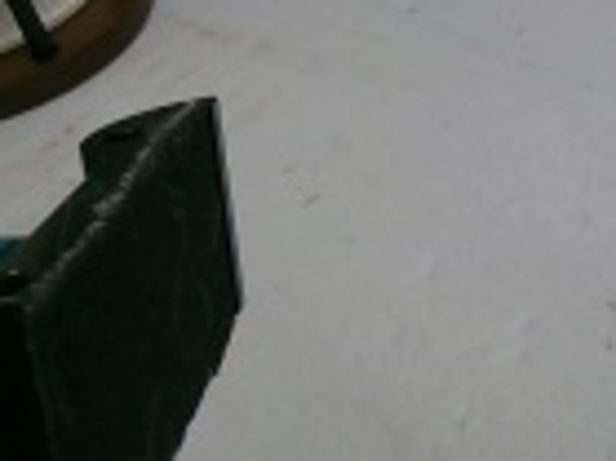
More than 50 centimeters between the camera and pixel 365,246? no
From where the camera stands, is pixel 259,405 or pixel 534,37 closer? pixel 259,405
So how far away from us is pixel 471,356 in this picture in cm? 20.3 centimeters
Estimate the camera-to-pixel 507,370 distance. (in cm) 19.8 centimeters
